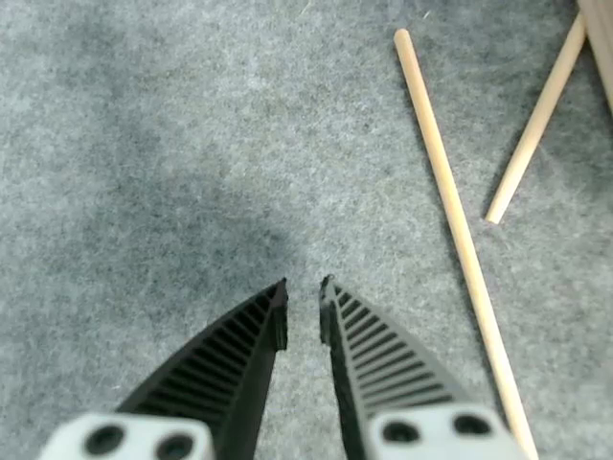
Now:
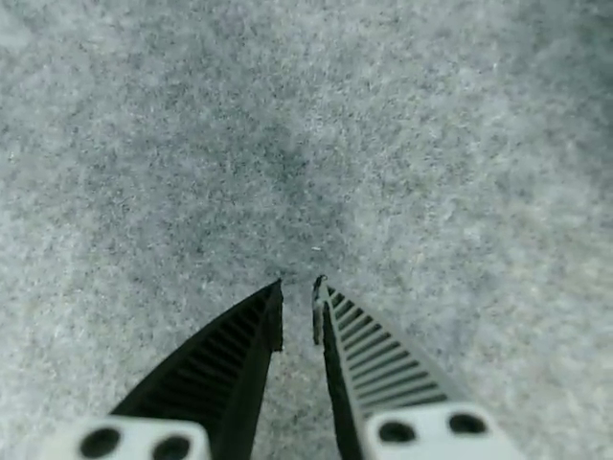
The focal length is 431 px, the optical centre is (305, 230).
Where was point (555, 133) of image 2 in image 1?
[256, 235]
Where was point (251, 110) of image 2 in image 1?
[34, 291]
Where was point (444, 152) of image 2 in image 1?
[186, 275]
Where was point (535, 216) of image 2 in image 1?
hidden
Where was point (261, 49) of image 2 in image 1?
[28, 240]
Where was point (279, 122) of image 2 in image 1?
[58, 293]
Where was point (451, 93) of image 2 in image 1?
[176, 229]
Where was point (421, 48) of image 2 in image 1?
[144, 202]
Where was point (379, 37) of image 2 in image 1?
[112, 204]
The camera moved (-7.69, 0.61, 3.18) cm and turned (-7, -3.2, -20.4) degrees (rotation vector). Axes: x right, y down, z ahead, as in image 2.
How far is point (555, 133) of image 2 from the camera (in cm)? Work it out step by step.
Match in image 1: (256, 235)
Lens distortion: small
With the camera's turn undone = (256, 235) rotated by (7, 3.2, 20.4) degrees = (290, 170)
Shift in x = 290 − 555 = -265 px
Pixels from centre = 290 − 305 = -15 px
Depth = (focal length × move right − pixels from centre × move ahead) / shift = (431 × (-7.69) − (-15) × 3.18) / (-265) = (-3314.39 − (-47.7)) / (-265) = -3266.69 / (-265) = 12.3 cm
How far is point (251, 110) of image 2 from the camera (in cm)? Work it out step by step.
Match in image 1: (34, 291)
Lens distortion: small
With the camera's turn undone = (34, 291) rotated by (7, 3.2, 20.4) degrees = (70, 147)
Shift in x = 70 − 251 = -181 px
Pixels from centre = 70 − 305 = -235 px
Depth = (focal length × move right − pixels from centre × move ahead) / shift = (431 × (-7.69) − (-235) × 3.18) / (-181) = (-3314.39 − (-747.3)) / (-181) = -2567.09 / (-181) = 14.2 cm
